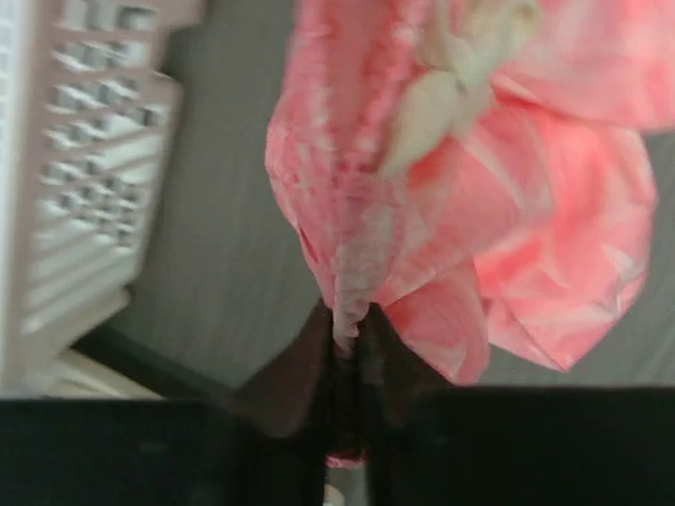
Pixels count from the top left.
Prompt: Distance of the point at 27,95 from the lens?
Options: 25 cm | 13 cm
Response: 25 cm

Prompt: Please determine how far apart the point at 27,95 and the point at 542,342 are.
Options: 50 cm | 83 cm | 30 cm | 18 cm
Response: 30 cm

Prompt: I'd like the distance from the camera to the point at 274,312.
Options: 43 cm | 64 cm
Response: 43 cm

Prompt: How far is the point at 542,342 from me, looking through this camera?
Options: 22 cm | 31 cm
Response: 31 cm

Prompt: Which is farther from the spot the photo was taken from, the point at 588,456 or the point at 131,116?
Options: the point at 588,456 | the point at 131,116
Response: the point at 131,116

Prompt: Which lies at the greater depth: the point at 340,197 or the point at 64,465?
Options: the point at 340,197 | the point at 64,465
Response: the point at 340,197

